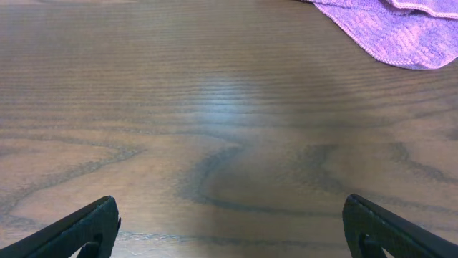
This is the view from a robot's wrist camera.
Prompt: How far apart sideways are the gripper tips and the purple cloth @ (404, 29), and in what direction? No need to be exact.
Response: Right 18 cm

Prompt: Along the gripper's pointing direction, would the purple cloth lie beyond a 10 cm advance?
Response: Yes

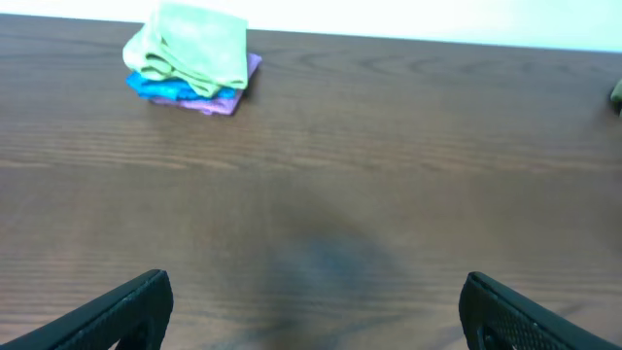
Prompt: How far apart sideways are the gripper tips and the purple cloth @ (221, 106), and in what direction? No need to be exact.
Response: Left 13 cm

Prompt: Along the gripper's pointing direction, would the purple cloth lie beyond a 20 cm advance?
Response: Yes

